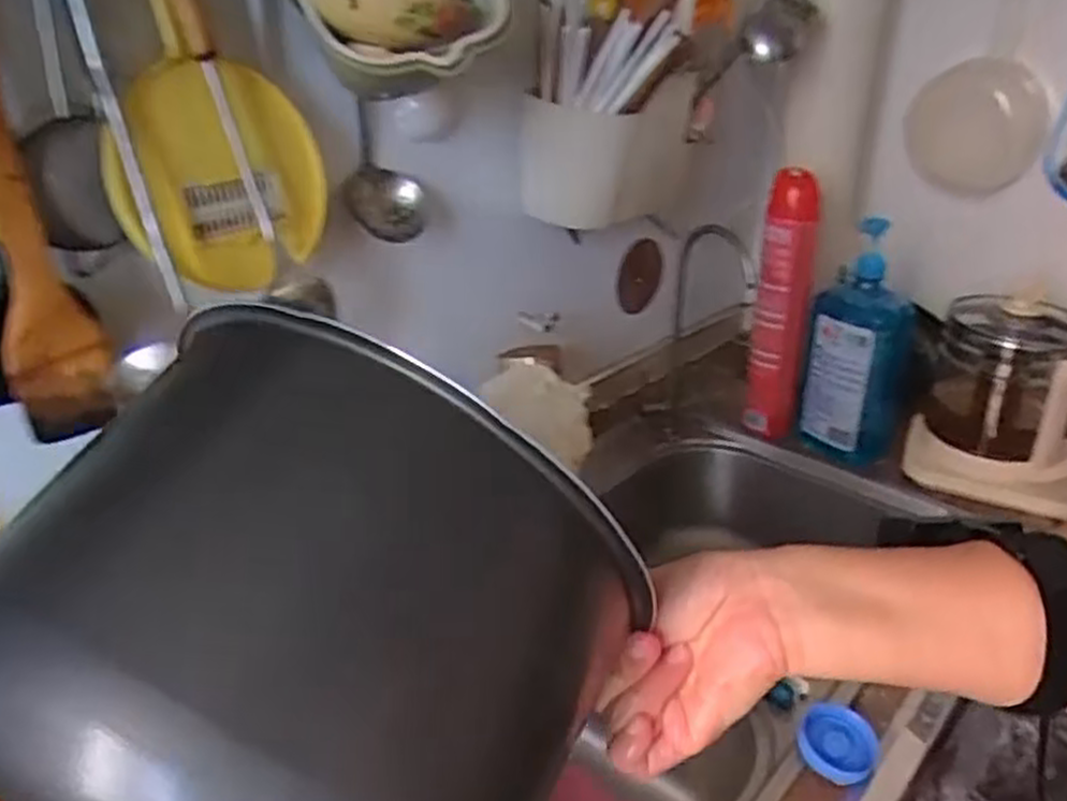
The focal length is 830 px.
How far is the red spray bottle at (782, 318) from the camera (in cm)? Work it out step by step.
Opposite edges: (798, 166), (767, 436)
Physical size ≈ 33.2 cm
Size in pixels = √((798 − 767)² + (436 − 166)²) = 272 px
Distance from the camera = focal length × physical size / size in pixels = 830 × 33.2 / 272 = 101.3 cm
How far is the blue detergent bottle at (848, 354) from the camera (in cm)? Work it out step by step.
Opposite edges: (879, 215), (847, 462)
Physical size ≈ 30.0 cm
Size in pixels = √((879 − 847)² + (462 − 215)²) = 249 px
Distance from the camera = focal length × physical size / size in pixels = 830 × 30.0 / 249 = 100.0 cm
